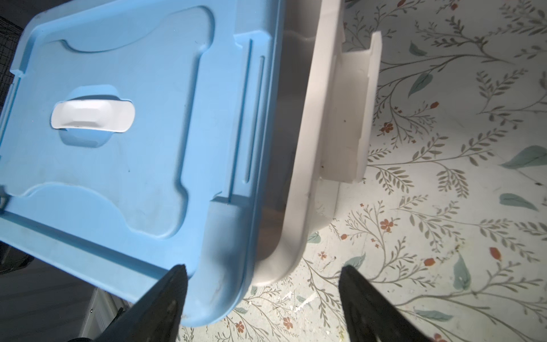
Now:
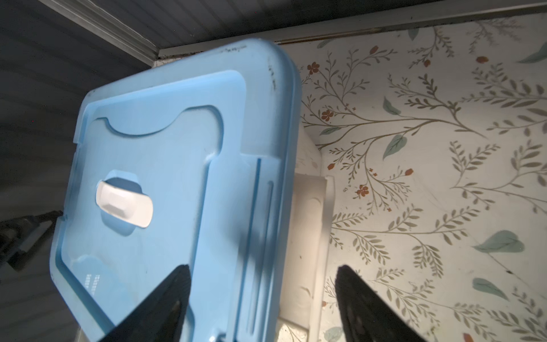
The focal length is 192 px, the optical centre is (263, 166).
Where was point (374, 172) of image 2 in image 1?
[399, 109]
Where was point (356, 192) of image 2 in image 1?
[381, 130]
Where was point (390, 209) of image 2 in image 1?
[414, 141]
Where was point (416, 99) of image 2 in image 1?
[443, 39]
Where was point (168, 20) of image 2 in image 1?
out of view
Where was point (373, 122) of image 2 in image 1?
[399, 66]
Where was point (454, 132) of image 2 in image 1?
[480, 63]
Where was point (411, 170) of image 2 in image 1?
[437, 103]
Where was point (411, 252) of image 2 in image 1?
[435, 178]
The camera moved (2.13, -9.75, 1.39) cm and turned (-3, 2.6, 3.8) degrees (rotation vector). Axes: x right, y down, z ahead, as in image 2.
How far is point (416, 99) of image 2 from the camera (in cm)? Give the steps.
In image 1: (443, 39)
Lens distortion: small, but non-square pixels can throw off triangulation
Depth ≈ 21.9 cm
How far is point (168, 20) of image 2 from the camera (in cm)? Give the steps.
In image 1: out of view, so can't triangulate
Depth ≈ 43.4 cm
